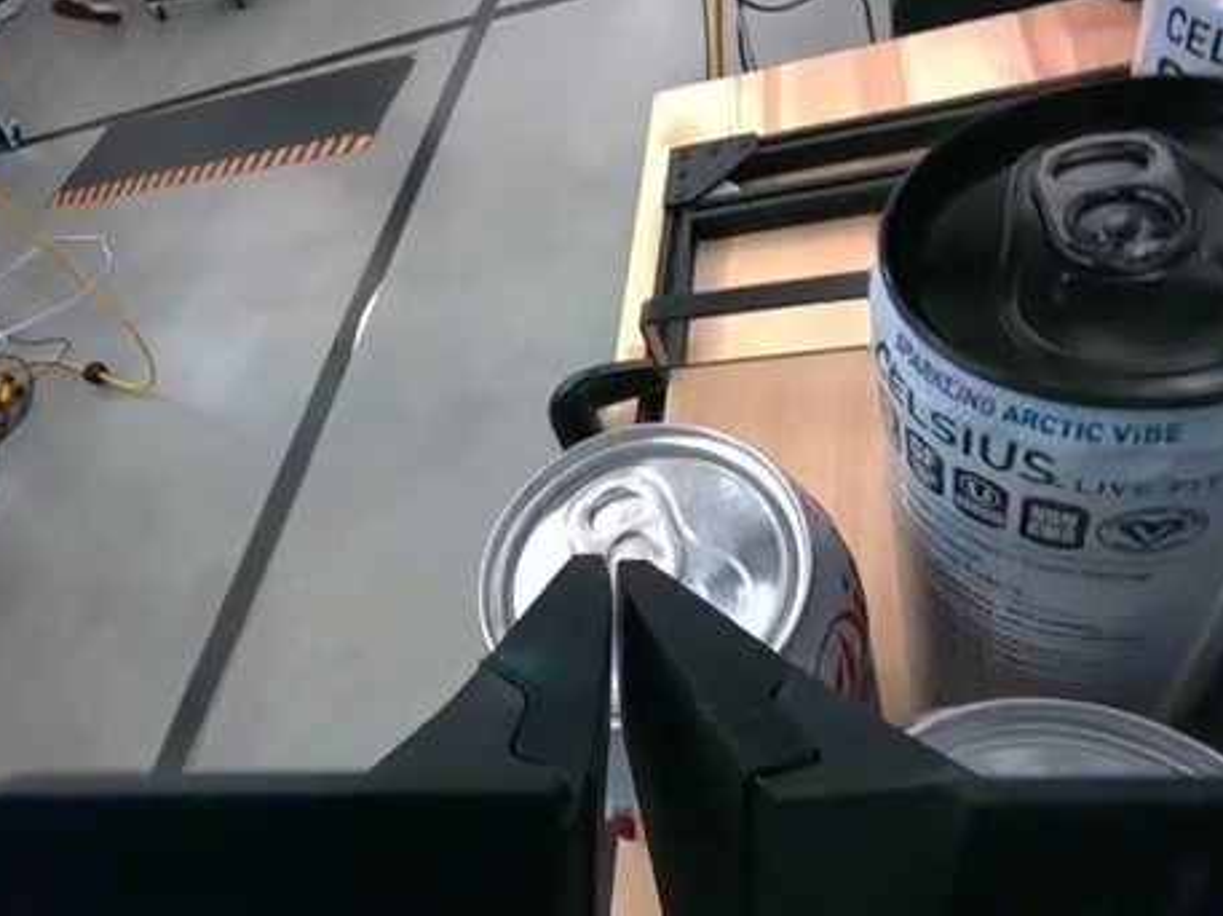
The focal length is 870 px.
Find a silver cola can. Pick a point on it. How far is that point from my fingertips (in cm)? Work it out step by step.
Where the fingertips would meet: pixel (612, 593), depth: about 11.0 cm
Silver cola can: pixel (665, 496), depth: about 14.1 cm
Ahead = object depth - fingertip depth = 14.1 - 11.0 = 3.1 cm
Right of the fingertips: about 1.1 cm
Down from the fingertips: about -1.0 cm
Straight-line distance = sqrt(ahead^2 + right^2 + down^2) = sqrt(3.1^2 + 1.1^2 + (-1.0)^2) = 3.4 cm
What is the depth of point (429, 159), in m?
2.349
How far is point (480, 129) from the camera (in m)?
2.345
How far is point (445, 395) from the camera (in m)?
1.809
